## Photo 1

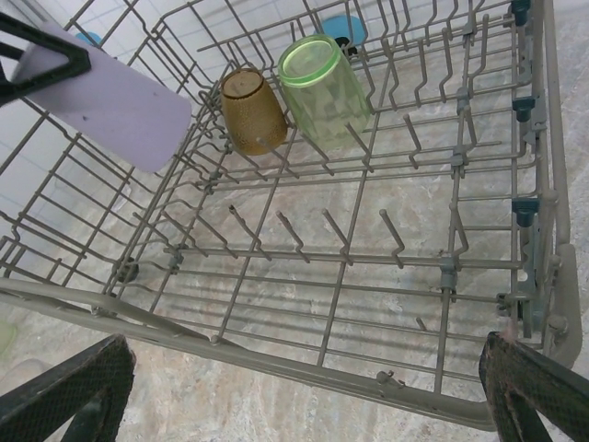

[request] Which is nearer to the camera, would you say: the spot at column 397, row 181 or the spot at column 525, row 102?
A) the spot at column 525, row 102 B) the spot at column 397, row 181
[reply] A)
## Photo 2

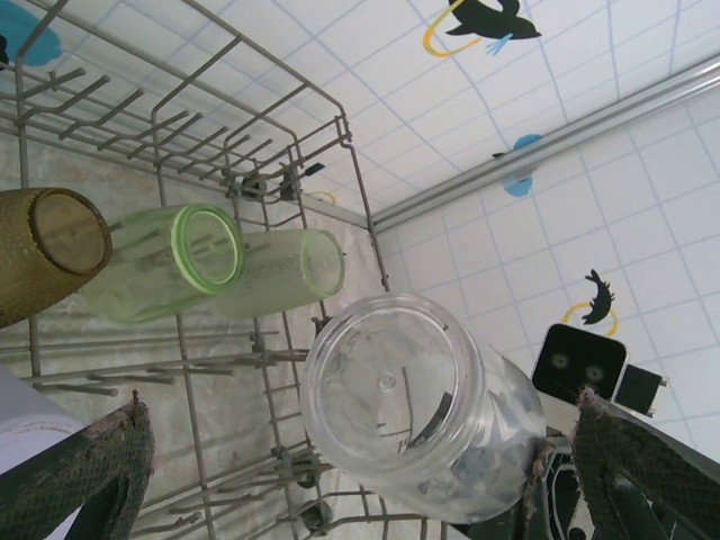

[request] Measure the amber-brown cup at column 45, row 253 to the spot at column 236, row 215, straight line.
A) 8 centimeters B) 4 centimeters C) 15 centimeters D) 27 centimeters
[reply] D)
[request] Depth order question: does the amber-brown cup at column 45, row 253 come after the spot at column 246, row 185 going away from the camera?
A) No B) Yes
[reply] A)
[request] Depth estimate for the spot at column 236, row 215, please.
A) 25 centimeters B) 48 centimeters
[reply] B)
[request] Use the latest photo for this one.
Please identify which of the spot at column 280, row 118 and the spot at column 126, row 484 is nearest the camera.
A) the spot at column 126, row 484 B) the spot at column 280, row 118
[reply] A)
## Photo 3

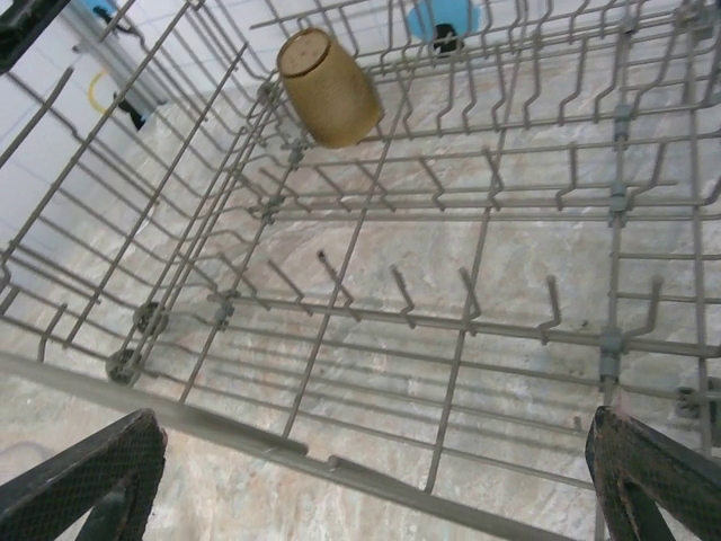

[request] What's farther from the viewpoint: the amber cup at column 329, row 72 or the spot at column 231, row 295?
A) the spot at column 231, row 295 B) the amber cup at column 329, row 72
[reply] A)
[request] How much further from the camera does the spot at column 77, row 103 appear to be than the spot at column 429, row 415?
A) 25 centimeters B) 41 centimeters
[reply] B)
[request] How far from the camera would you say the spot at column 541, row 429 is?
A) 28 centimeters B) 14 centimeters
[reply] A)
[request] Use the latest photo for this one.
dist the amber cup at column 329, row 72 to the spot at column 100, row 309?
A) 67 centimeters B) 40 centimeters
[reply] B)
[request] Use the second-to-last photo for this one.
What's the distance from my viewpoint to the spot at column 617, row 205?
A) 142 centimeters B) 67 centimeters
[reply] B)
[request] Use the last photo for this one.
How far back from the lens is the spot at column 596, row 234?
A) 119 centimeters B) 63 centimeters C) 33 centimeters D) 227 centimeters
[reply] C)
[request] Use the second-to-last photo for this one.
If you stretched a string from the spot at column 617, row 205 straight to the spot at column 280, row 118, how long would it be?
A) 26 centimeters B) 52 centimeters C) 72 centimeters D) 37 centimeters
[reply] B)
